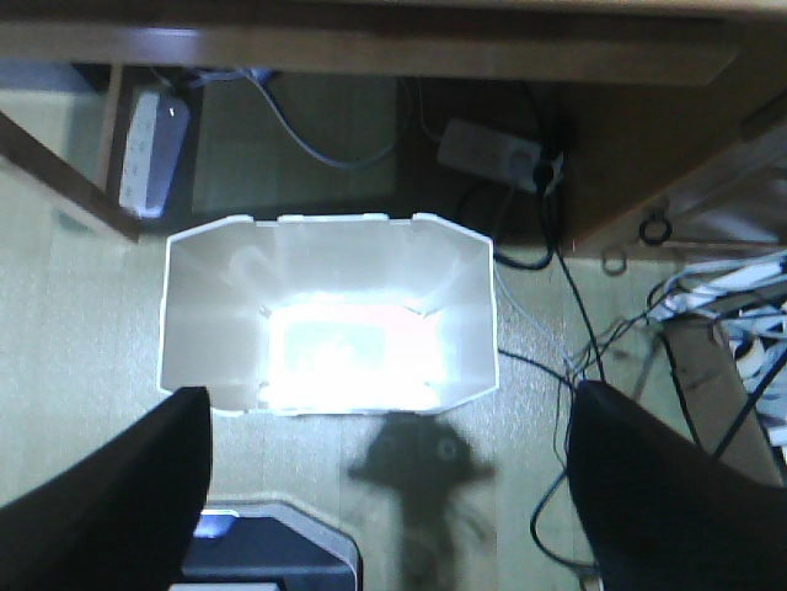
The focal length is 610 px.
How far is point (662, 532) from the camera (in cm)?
8.5
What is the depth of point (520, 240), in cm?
106.8
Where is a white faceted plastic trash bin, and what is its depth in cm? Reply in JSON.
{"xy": [296, 314], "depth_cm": 107.0}
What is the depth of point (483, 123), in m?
1.175
